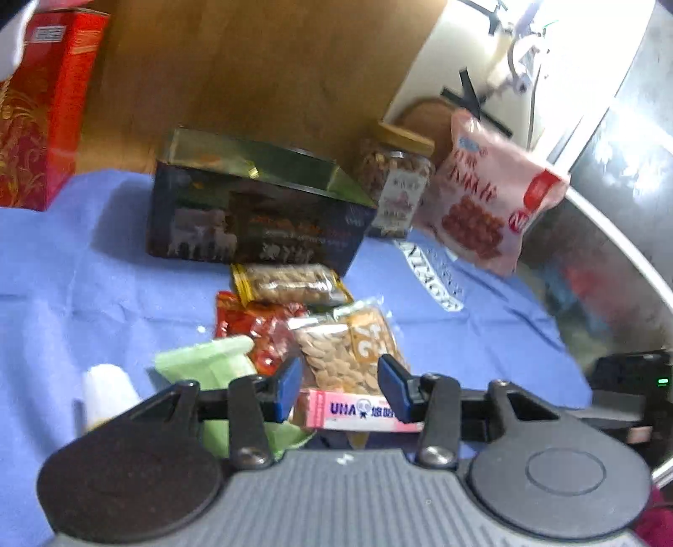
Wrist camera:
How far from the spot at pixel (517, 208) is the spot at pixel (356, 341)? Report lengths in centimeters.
38.4

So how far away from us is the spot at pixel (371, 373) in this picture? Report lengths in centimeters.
21.6

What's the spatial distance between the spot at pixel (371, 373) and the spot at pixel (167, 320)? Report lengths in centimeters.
14.7

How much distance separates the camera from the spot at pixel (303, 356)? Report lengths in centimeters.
20.4

